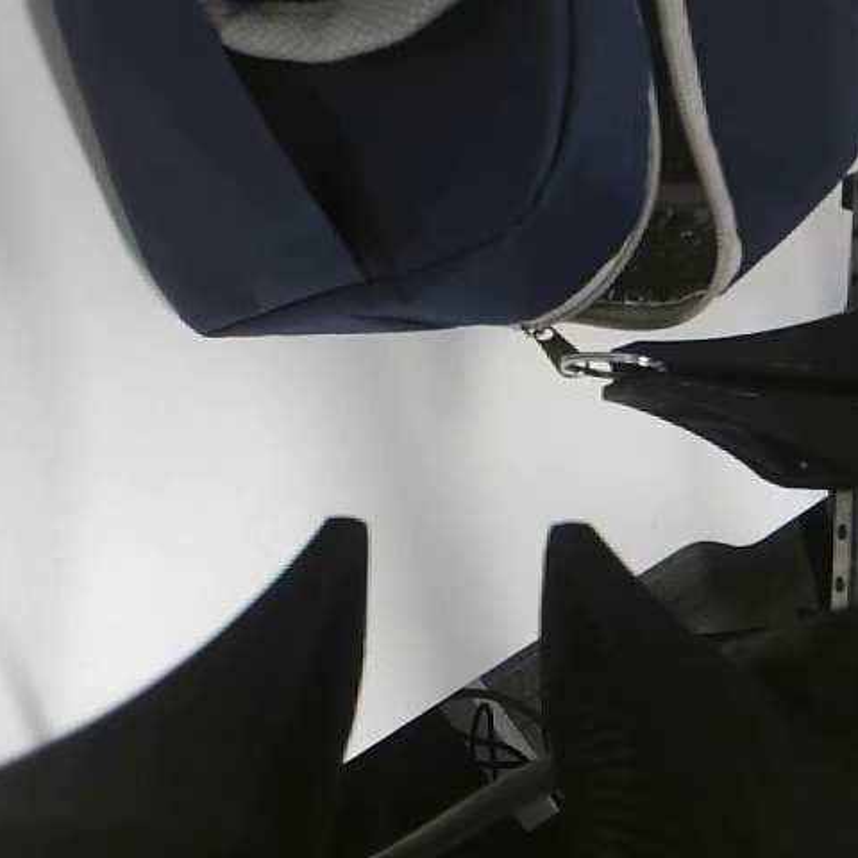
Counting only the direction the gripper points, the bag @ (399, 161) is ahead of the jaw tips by 11 cm.
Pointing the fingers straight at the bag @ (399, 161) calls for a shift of 1 cm to the left and 5 cm up.
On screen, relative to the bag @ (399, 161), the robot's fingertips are lower.
